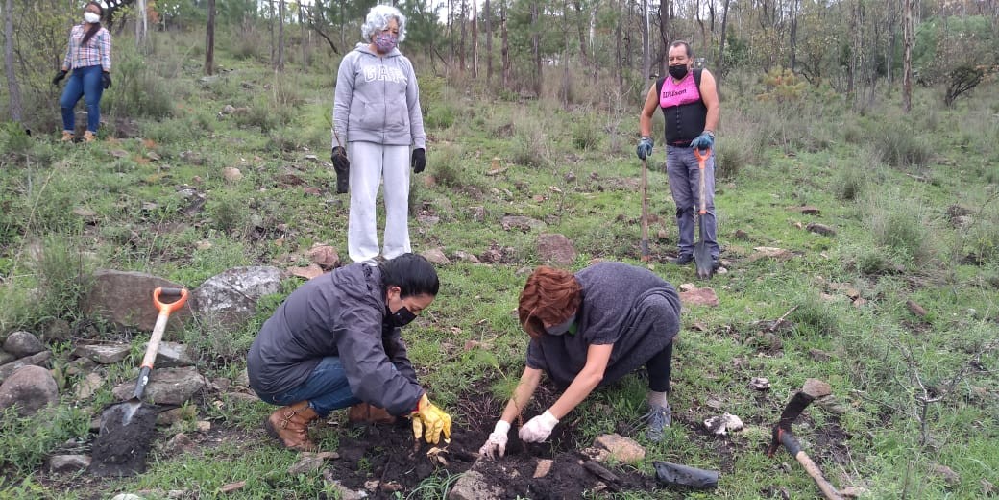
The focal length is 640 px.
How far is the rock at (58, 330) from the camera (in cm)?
346.3
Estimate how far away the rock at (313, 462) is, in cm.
272.5
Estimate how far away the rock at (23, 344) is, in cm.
329.5
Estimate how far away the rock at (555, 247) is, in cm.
541.0
